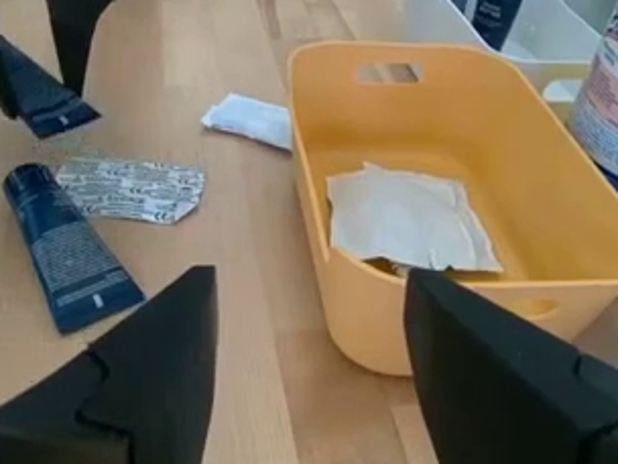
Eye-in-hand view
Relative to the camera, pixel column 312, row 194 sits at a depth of 32 cm.
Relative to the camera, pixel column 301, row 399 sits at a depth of 31 cm.
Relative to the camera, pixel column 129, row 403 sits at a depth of 6 cm.
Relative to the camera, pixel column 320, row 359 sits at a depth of 33 cm.
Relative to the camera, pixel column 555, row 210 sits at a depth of 36 cm.
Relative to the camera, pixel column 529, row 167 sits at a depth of 38 cm.
